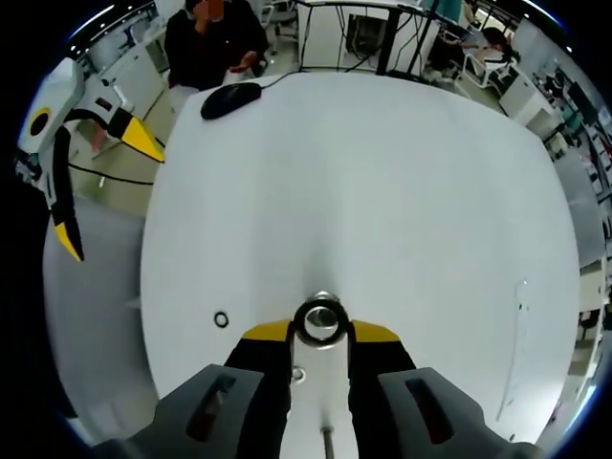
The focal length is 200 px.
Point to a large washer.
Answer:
[319, 320]

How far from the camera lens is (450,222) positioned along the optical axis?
219mm

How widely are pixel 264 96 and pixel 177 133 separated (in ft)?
0.543

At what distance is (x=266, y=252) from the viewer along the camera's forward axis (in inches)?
8.30

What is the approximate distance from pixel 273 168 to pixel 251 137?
0.068 meters

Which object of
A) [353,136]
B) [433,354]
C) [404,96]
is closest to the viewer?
[433,354]

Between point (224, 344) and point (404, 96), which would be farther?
point (404, 96)

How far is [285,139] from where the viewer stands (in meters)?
0.250

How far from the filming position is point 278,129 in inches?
10.05

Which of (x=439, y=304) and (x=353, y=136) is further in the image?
(x=353, y=136)

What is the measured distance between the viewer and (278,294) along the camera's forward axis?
0.655 ft

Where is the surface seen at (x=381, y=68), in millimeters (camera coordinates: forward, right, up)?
(529, 251, 612)

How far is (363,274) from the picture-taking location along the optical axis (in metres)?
0.204

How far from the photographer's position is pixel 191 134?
0.261m

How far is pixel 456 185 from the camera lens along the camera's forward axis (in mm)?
234

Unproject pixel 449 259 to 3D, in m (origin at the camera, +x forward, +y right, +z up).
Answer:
(0.207, 0.168, -0.030)

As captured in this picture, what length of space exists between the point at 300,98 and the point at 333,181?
0.554ft

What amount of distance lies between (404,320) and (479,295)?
0.123m
